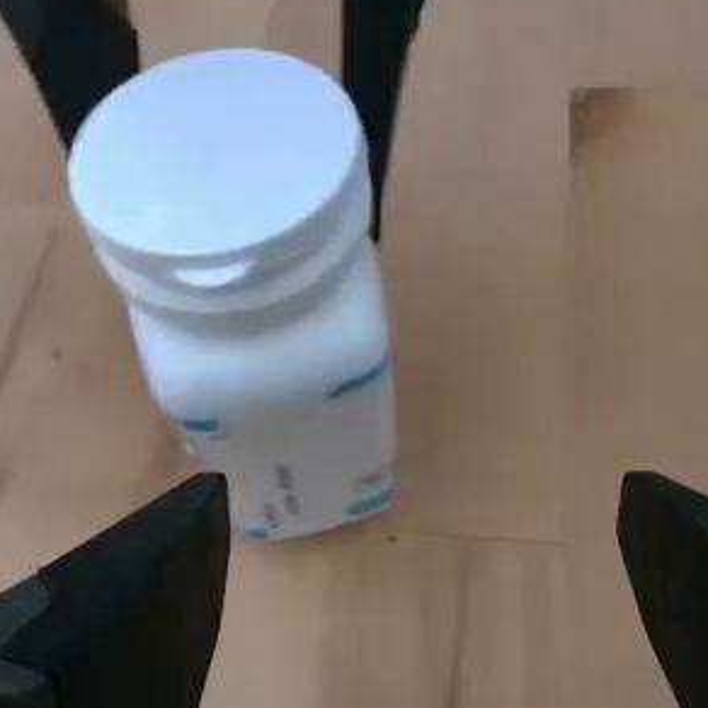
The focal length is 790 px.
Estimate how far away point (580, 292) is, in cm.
18.6
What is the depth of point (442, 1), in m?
0.243
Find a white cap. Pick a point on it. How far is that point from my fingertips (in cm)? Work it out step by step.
Where the fingertips would meet: pixel (421, 513), depth ≈ 11.0 cm
White cap: pixel (221, 151), depth ≈ 9.9 cm
Forward = object depth − fingertip depth = 9.9 − 11.0 = -1.1 cm
Right of the fingertips ≈ -2.6 cm
Down from the fingertips ≈ -4.7 cm
Total distance = √(forward² + right² + down²) = √((-1.1)² + (-2.6)² + (-4.7)²) = 5.5 cm
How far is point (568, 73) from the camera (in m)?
0.221
